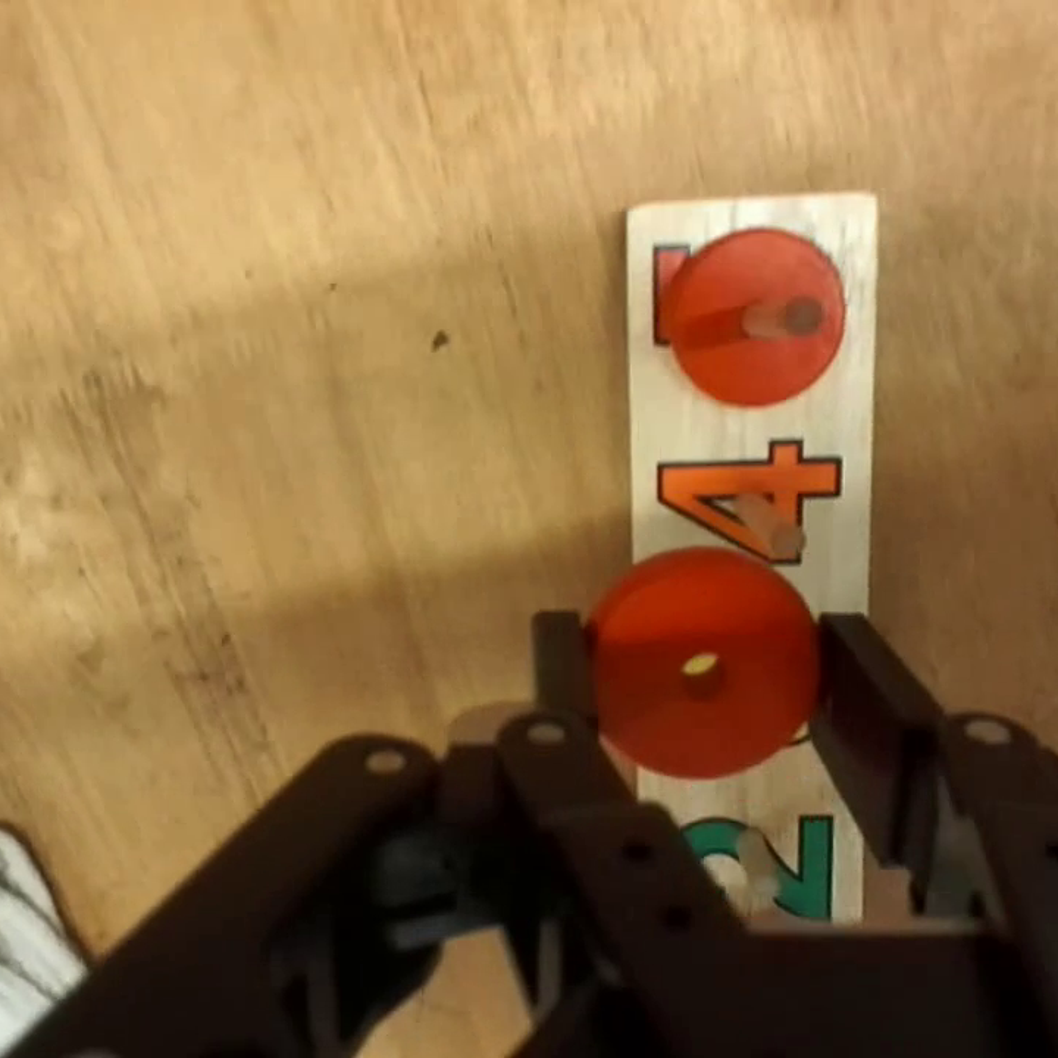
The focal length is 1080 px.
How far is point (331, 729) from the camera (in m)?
0.27
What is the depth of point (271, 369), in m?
0.26
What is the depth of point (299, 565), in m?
0.27
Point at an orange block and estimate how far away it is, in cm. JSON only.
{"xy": [694, 612], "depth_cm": 16.3}
